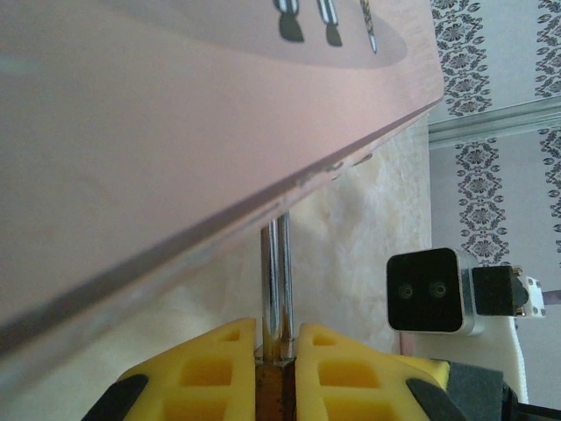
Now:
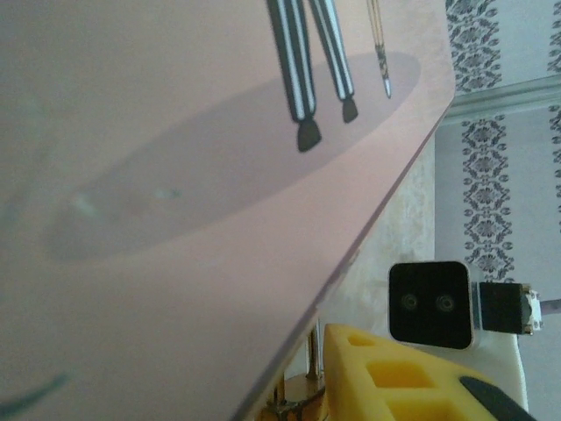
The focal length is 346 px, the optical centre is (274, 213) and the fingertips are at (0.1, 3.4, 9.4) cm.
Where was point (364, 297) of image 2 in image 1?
[361, 304]
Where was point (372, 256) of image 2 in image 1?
[369, 265]
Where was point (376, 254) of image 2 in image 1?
[373, 264]
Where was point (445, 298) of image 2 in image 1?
[438, 284]
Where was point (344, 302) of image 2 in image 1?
[341, 305]
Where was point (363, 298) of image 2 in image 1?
[360, 305]
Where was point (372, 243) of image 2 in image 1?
[367, 250]
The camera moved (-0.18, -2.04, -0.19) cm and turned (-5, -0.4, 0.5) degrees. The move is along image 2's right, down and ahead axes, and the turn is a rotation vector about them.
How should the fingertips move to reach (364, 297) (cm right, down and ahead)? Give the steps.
Same point in image 1: (361, 304)
Lens distortion: small
Corrected for the turn = (361, 304) rotated by (5, 0.4, -0.5) degrees = (363, 272)
Shift in y = 272 - 297 = -25 px
Pixels from centre = 272 - 213 = 59 px
Depth = (focal length · move down - pixels from centre · move ahead) / shift = (346 · (-2.04) - 59 · (-0.19)) / (-25) = (-705.84 - (-11.21)) / (-25) = -694.63 / (-25) = 27.8 cm
Right of the camera = (x - centre x) · depth / focal length = (364 - 274) · 27.8 / 346 = 7.2 cm
Down from the camera = (y - centre y) · depth / focal length = (297 - 213) · 27.8 / 346 = 6.7 cm
Offset = (right, down, depth) - fingertips = (7.2, 6.7, 27.8) - (0.1, 3.4, 9.4) = (7.1, 3.3, 18.4) cm
Between the fingers? no
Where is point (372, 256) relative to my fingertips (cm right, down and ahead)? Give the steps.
Same point in image 1: (369, 265)
Lens distortion: small
Corrected for the turn = (369, 265) rotated by (5, 0.4, -0.5) degrees = (371, 234)
Shift in y = 234 - 256 = -22 px
Pixels from centre = 234 - 213 = 21 px
Depth = (focal length · move down - pixels from centre · move ahead) / shift = (346 · (-2.04) - 21 · (-0.19)) / (-22) = (-705.84 - (-3.99)) / (-22) = -701.85 / (-22) = 31.9 cm
Right of the camera = (x - centre x) · depth / focal length = (372 - 274) · 31.9 / 346 = 9.0 cm
Down from the camera = (y - centre y) · depth / focal length = (256 - 213) · 31.9 / 346 = 4.0 cm
Offset = (right, down, depth) - fingertips = (9.0, 4.0, 31.9) - (0.1, 3.4, 9.4) = (8.9, 0.6, 22.5) cm
Between the fingers? no
